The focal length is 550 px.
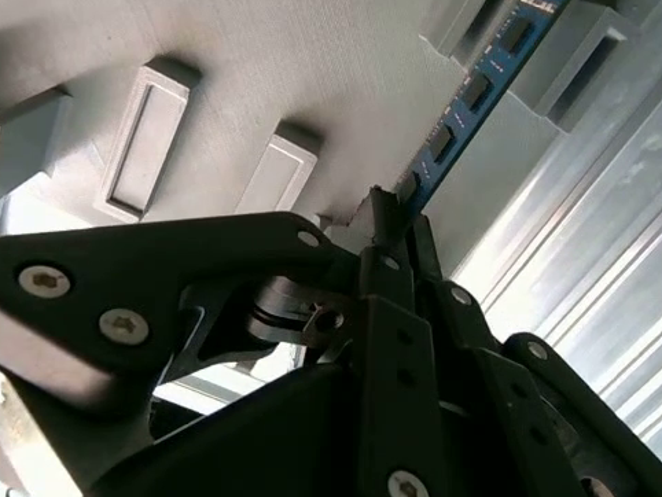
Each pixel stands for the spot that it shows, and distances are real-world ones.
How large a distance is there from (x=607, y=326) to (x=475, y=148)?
0.361ft

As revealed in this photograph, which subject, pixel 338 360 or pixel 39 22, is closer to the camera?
pixel 338 360

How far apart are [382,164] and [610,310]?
0.412 feet

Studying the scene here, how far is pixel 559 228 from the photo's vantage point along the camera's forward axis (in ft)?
0.715

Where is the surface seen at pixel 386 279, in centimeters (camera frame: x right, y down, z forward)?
(1.2, 0.7, 11.8)

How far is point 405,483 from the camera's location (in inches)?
2.63

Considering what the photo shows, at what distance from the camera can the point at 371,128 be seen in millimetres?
197

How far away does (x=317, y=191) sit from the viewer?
210mm

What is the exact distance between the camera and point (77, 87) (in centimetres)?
19.5

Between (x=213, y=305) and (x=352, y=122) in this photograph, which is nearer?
(x=213, y=305)

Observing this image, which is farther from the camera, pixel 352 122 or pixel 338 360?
pixel 352 122

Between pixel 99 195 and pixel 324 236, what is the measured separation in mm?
113

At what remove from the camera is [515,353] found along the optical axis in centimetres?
11.8

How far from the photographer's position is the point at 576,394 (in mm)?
110

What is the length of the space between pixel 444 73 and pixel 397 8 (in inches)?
1.03

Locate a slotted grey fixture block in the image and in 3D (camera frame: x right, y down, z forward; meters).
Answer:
[596, 54], at (0.080, -0.058, 0.161)

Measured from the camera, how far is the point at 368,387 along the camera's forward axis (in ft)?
0.261

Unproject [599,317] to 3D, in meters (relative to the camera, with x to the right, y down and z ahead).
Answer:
(0.121, 0.031, 0.239)
